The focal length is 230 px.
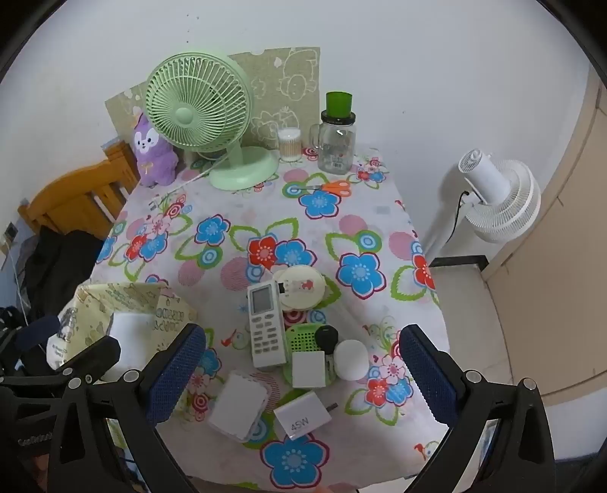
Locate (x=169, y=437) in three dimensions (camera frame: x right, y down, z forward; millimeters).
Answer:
(-187, 252, 218)

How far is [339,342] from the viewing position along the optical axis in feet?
0.987

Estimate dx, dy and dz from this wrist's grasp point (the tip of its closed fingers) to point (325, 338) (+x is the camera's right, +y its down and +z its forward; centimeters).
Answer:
(3.0, 6.5, 16.1)

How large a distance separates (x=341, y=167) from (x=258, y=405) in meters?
0.471

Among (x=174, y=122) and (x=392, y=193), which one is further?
(x=392, y=193)

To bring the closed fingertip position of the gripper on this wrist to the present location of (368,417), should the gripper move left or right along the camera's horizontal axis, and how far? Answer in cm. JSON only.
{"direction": "right", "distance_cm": 8.5}

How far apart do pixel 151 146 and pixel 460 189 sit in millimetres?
1005

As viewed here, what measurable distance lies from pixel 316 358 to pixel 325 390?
0.051 metres

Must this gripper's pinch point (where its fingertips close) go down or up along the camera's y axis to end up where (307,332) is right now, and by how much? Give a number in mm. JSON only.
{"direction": "down", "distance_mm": 62}

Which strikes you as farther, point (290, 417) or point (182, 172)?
point (182, 172)

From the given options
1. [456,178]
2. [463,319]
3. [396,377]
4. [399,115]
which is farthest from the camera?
[463,319]

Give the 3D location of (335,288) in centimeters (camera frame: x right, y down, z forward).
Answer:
(5.2, 4.3, 34.8)

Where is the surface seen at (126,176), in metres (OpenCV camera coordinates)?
(-0.538, -0.257, 0.536)

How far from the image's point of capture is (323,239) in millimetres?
401

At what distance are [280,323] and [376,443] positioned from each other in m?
0.210

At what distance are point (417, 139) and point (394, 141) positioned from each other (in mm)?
78

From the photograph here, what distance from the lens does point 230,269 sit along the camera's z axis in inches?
14.72

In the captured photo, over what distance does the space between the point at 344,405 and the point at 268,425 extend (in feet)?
0.331

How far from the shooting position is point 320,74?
420 millimetres

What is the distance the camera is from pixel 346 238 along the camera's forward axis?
1.312ft

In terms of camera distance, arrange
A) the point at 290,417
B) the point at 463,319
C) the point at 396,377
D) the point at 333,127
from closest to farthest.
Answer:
the point at 290,417 → the point at 396,377 → the point at 333,127 → the point at 463,319

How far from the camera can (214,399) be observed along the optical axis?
0.258m

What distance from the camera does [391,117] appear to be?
1.672 ft

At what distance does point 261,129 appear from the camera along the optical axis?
537mm

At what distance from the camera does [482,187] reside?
0.474m

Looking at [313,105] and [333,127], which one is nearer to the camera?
[333,127]

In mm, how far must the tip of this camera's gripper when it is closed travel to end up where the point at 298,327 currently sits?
187
